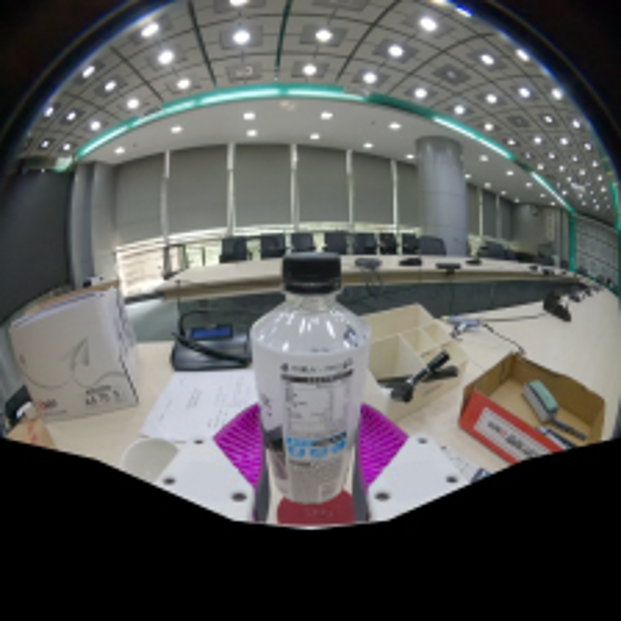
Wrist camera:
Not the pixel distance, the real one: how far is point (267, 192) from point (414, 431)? 513 cm
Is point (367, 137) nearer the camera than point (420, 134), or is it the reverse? point (420, 134)
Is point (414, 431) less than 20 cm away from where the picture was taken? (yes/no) no
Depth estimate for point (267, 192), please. 459 cm
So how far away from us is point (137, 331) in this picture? 271 cm
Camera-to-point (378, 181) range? 531 cm
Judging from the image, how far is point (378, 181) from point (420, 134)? 205 cm
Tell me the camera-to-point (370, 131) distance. 355 cm
